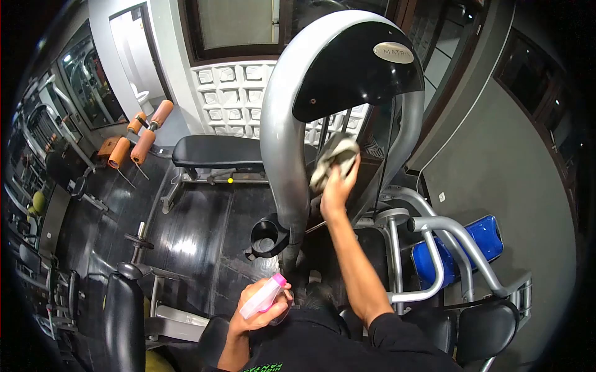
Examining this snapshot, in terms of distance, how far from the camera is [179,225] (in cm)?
150.1

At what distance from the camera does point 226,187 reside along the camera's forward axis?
168.4cm

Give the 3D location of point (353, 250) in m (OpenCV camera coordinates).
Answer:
(0.113, 0.121, 0.358)

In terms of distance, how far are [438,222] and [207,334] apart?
114.2 centimetres

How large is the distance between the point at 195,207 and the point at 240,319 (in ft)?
5.317

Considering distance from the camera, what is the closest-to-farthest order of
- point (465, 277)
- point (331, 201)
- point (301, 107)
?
point (301, 107), point (331, 201), point (465, 277)

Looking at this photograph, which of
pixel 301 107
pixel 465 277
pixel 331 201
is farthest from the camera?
pixel 465 277

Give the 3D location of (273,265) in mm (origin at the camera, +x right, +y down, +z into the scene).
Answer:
(-190, 594, 1429)

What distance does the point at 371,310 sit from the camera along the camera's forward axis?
0.317 m

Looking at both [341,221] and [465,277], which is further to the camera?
[465,277]

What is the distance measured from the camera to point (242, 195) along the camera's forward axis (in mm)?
1687

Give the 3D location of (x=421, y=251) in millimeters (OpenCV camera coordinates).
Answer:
(809, 401, 1010)

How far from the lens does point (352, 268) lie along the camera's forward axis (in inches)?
13.89

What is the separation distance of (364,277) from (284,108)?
1.166ft

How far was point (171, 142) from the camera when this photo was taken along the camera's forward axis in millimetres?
1746

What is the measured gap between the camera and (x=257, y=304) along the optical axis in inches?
9.06

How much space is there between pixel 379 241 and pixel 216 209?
1.484 m

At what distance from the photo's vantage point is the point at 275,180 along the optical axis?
404mm

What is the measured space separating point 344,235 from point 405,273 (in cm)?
120.4

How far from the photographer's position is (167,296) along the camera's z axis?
3.529 ft

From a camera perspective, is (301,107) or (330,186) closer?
(301,107)

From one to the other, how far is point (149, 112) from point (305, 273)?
3.177 meters
